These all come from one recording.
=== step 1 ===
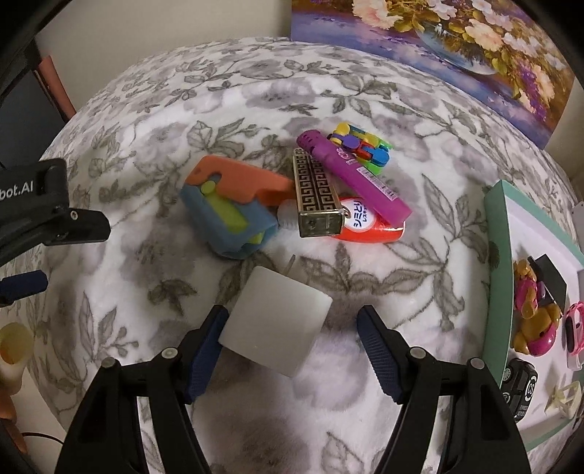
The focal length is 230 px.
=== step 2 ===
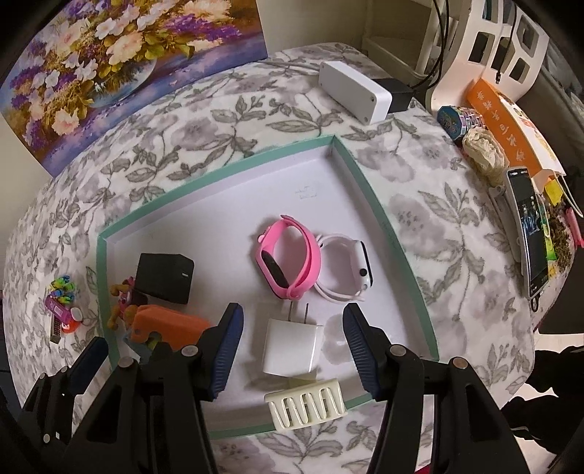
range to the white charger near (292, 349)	5.8 inches
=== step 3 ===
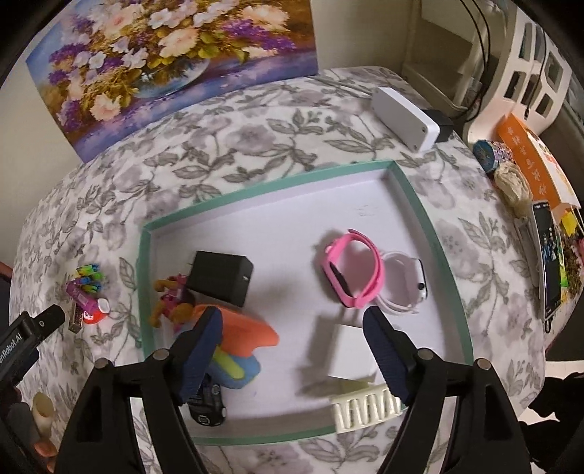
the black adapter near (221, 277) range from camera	7.0 inches
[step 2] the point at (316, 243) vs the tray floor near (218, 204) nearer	the point at (316, 243)
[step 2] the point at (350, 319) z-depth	4.2 inches
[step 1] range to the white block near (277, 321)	3.6 inches
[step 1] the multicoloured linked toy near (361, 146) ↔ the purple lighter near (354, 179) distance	1.2 inches
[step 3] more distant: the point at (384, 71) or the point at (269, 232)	the point at (384, 71)
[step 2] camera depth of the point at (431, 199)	8.0 inches
